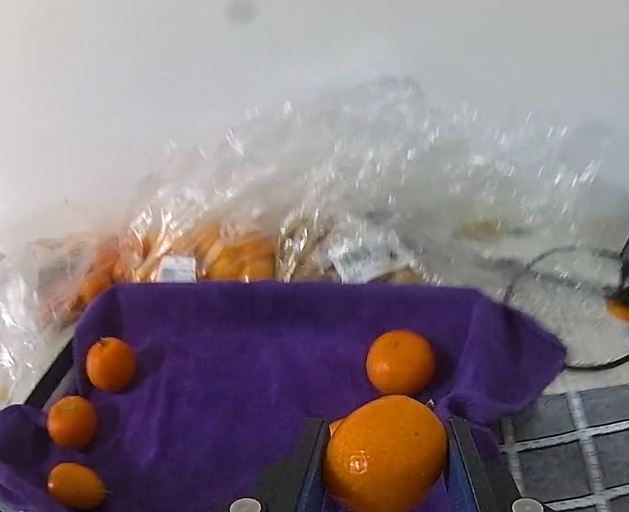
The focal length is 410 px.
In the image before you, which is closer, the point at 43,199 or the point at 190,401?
the point at 190,401

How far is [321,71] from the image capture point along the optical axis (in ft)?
1.182

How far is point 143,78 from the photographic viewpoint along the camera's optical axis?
1.294 ft

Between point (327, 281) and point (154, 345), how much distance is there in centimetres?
15.9

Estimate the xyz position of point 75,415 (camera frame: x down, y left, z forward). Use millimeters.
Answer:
(100, 173, 238)

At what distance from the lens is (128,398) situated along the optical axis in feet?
0.905

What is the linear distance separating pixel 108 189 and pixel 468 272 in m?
0.432

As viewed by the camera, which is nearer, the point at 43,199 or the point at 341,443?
the point at 341,443

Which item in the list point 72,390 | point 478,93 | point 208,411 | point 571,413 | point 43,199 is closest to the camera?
point 571,413

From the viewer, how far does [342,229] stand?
1.044 ft

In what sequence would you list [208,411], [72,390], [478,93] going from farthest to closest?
[478,93] > [72,390] > [208,411]

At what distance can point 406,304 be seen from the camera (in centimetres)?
25.7

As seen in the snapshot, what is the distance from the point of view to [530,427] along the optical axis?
0.186 metres

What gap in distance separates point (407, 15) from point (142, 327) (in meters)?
0.357

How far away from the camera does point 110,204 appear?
0.482 metres

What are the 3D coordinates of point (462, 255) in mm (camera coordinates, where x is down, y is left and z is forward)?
(-3, -111, 298)

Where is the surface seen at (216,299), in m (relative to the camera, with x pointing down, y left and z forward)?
(0.032, 0.077, 0.314)

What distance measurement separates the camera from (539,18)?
0.938 feet

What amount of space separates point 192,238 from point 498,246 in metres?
0.276

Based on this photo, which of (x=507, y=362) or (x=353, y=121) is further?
(x=353, y=121)

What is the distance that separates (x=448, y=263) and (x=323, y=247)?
9.5cm

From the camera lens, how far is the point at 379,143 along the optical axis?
1.113 ft

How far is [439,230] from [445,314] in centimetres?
8.7
